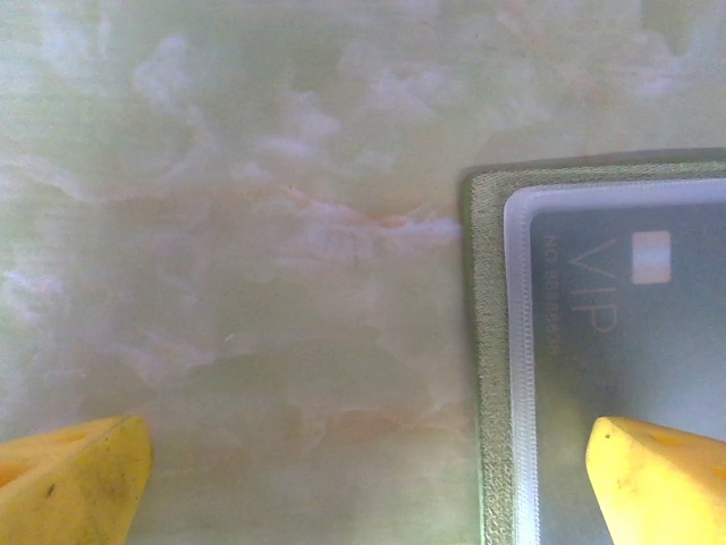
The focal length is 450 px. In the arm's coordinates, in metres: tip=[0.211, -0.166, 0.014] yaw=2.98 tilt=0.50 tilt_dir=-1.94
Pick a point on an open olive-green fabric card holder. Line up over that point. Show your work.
Open olive-green fabric card holder: at (486, 362)
Where the gripper would land: (366, 406)
Offset right in the picture ~ 0.027 m
Offset up in the picture ~ 0.009 m
Picture right, in the arm's axes = (cos(yaw), sin(yaw)) = (cos(2.98), sin(2.98)) = (-0.987, 0.161)
Picture up, in the arm's axes = (-sin(yaw), cos(yaw)) = (-0.161, -0.987)
Move = offset right * picture right + offset up * picture up = 0.027 * (-0.987, 0.161) + 0.009 * (-0.161, -0.987) = (-0.028, -0.005) m
New position = tip + move = (0.211, -0.166) + (-0.028, -0.005) = (0.183, -0.171) m
Length of the move = sqrt((-0.028)**2 + (-0.005)**2) = 0.028 m
Lined up before the move (within 0.02 m)? 0.028 >= 0.02, so no
